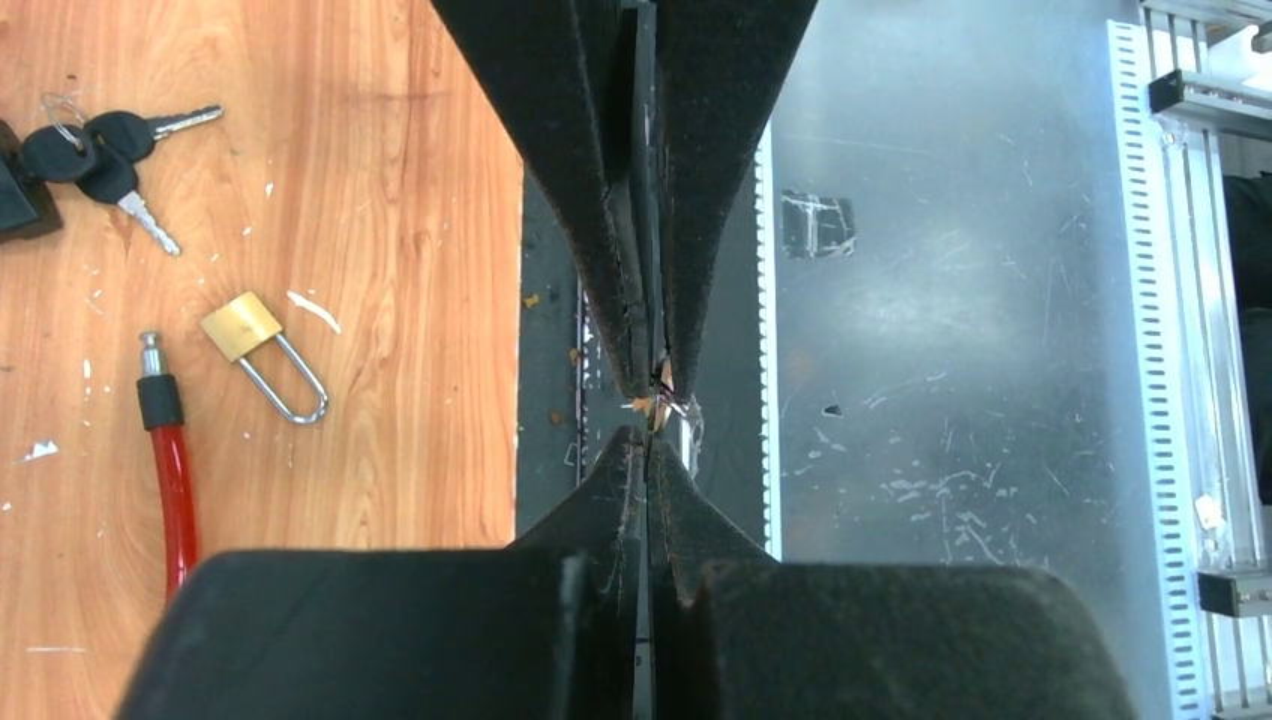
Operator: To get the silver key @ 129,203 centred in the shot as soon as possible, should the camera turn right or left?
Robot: left
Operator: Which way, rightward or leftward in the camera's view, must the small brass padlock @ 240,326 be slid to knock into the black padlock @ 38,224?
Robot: leftward
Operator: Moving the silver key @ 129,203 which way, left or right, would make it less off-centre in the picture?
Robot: right
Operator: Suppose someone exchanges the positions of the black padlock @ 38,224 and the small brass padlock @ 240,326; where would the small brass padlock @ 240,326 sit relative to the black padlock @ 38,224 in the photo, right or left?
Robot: left
